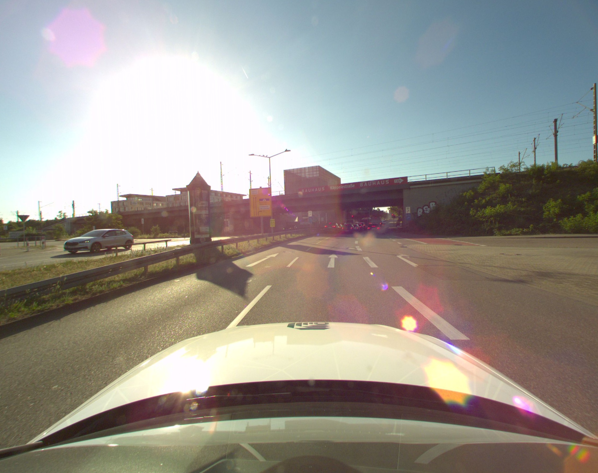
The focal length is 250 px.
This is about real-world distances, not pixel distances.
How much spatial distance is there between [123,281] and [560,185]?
119ft

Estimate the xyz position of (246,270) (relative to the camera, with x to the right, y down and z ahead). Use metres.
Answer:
(-1.83, 1.15, 8.97)

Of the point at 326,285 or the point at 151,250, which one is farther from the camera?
the point at 151,250

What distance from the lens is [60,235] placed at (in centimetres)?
5612

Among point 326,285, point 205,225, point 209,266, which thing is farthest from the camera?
point 205,225

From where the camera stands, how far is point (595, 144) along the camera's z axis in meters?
25.6

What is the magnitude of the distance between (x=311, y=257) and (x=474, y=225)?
2085 centimetres

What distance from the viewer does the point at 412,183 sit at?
34949mm

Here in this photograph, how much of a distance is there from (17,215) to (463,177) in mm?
50382

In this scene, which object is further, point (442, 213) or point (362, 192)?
point (362, 192)

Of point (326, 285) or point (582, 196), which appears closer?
point (326, 285)

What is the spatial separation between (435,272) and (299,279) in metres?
4.38

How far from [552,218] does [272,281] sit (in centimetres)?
2613

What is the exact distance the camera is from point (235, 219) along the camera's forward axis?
2217 inches

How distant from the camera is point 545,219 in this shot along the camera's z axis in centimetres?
2135

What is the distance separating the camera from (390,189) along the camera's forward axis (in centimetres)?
3667

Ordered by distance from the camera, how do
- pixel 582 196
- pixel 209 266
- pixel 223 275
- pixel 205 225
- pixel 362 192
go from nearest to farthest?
1. pixel 223 275
2. pixel 209 266
3. pixel 205 225
4. pixel 582 196
5. pixel 362 192

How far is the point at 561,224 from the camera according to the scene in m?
20.3

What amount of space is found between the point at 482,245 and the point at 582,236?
8074 millimetres

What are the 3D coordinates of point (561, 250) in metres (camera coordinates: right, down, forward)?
(12.38, 0.67, 11.72)

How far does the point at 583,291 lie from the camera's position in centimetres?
537

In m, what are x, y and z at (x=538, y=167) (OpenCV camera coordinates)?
(25.36, -7.17, 26.01)

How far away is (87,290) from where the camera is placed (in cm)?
565
